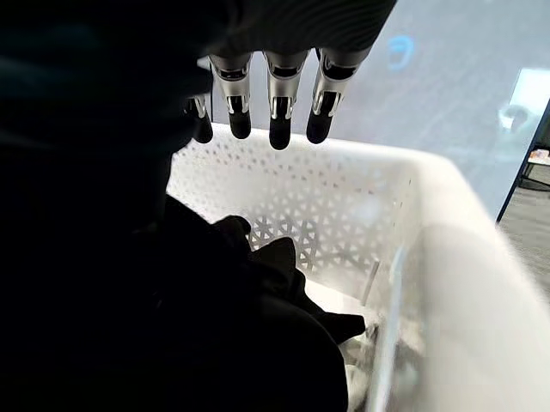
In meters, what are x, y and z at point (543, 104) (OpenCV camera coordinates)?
(0.411, -0.172, 0.390)

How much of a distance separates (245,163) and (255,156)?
0.014 m

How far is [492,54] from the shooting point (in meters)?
0.410

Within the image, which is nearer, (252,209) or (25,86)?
(25,86)

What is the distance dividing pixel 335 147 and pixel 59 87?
0.650 ft

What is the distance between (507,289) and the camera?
0.294 ft

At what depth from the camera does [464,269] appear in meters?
0.098

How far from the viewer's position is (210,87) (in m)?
0.064

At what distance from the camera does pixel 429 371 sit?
7.6 centimetres

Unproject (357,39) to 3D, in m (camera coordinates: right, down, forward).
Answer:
(0.024, -0.047, 0.070)

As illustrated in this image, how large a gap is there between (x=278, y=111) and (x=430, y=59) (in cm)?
45.8

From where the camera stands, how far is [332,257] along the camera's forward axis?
26.0cm

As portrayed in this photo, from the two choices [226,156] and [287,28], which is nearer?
[287,28]

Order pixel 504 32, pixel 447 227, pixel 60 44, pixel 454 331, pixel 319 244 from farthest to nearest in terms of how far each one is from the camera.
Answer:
pixel 504 32
pixel 319 244
pixel 447 227
pixel 454 331
pixel 60 44

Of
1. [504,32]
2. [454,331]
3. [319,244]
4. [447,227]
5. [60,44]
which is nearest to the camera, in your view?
[60,44]

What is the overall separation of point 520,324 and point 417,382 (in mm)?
35

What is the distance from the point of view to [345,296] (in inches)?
10.31

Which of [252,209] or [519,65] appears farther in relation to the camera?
[519,65]

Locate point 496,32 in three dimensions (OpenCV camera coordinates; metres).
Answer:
(0.352, -0.286, 0.402)

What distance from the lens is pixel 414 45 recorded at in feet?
1.505

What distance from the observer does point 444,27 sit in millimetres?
433

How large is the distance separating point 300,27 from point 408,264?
0.105 meters

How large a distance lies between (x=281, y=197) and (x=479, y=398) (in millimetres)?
216
